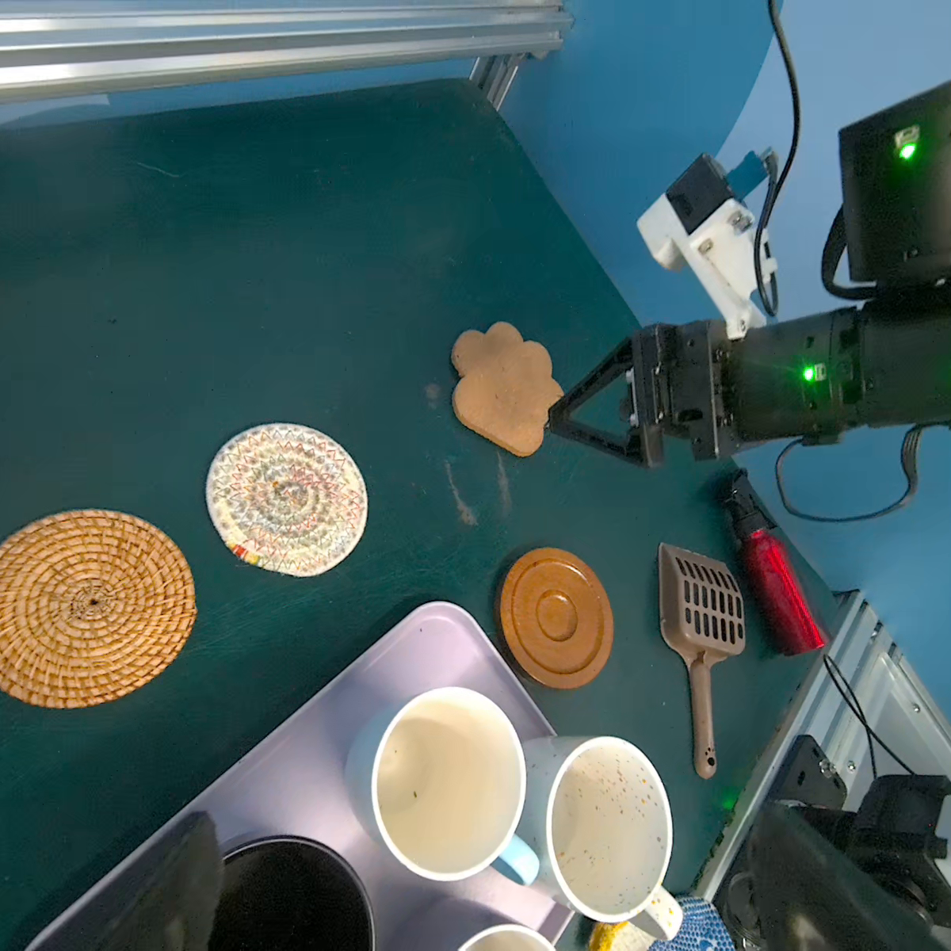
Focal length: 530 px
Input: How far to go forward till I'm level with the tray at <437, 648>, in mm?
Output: 246
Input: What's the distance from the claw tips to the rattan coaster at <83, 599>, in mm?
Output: 307
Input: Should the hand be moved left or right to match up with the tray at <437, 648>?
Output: left
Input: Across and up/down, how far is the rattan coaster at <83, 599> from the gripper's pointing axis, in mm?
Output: left 223, down 84
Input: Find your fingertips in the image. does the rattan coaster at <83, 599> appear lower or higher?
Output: higher
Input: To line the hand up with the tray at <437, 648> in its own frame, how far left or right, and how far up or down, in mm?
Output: left 29, down 162
